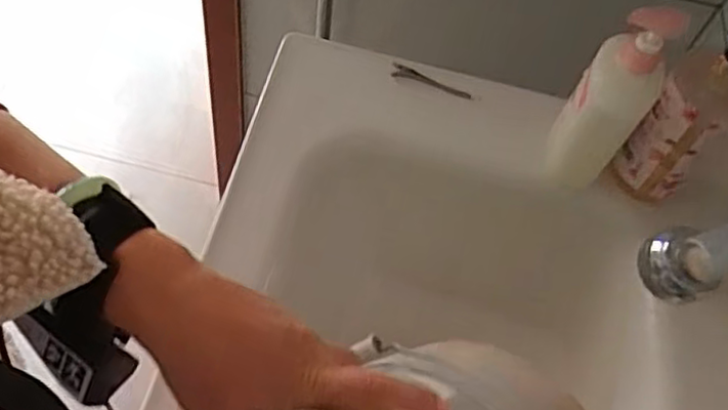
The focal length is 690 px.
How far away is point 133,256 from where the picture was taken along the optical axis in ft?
1.10

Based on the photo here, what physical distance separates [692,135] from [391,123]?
0.28m

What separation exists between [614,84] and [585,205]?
0.403 feet

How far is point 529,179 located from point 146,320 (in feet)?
1.47

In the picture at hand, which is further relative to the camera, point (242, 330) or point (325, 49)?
point (325, 49)

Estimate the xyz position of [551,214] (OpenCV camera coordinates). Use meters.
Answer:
(0.180, 0.008, 0.678)

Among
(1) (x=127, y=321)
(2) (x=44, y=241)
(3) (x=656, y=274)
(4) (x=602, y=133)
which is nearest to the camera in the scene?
(2) (x=44, y=241)

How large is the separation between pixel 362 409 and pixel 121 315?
5.06 inches

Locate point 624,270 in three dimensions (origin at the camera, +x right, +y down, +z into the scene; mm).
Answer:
(238, 59, 652)

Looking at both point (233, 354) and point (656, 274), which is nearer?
point (233, 354)

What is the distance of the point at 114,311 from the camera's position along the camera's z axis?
334 millimetres

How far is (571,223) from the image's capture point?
0.67 meters

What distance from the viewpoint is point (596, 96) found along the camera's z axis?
62.6cm

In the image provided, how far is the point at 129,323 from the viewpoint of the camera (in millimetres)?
335

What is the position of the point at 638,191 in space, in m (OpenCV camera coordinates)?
(0.258, -0.014, 0.664)

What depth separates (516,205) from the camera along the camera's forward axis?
68.8cm

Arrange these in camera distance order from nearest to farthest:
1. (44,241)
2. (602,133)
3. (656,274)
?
(44,241) < (656,274) < (602,133)

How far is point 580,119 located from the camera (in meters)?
0.64

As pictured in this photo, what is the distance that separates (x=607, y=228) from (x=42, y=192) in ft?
1.69

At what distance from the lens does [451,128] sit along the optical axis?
708mm

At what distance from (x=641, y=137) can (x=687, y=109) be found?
0.06 m

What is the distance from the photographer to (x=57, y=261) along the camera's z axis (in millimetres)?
300

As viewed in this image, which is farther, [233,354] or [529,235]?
[529,235]
